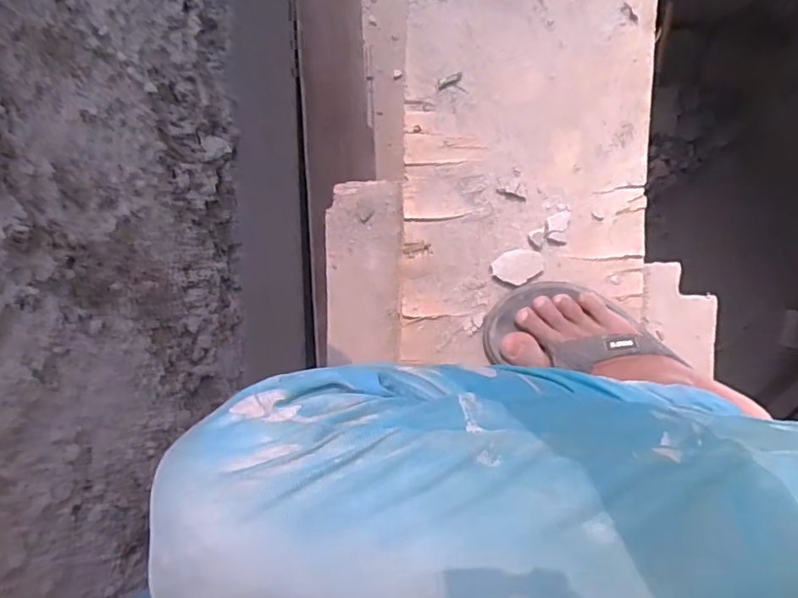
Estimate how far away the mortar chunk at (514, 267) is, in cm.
59.0
